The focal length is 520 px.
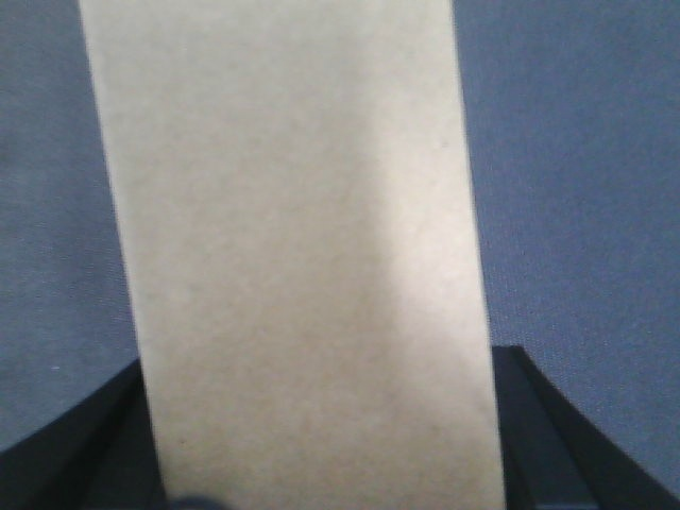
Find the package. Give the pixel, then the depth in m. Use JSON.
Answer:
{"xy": [298, 255], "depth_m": 0.073}

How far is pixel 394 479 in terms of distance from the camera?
76 mm

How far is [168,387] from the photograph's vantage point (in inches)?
2.98

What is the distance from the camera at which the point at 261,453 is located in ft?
0.249

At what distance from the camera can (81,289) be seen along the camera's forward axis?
0.955ft

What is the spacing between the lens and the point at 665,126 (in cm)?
29.5

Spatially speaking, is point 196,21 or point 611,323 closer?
point 196,21

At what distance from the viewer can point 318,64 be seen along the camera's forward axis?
0.071m

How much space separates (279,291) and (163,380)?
0.070 feet

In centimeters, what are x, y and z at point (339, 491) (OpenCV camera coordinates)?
(0.1, 3.7, 7.6)

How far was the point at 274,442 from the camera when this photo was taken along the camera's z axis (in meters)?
0.076

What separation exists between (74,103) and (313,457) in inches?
10.95

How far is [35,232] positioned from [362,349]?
0.901 ft

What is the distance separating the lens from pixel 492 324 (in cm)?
27.2

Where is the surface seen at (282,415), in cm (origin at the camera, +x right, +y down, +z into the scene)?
(-0.7, 2.7, 7.6)

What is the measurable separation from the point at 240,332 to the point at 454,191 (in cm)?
3.6

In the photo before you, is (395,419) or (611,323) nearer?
(395,419)
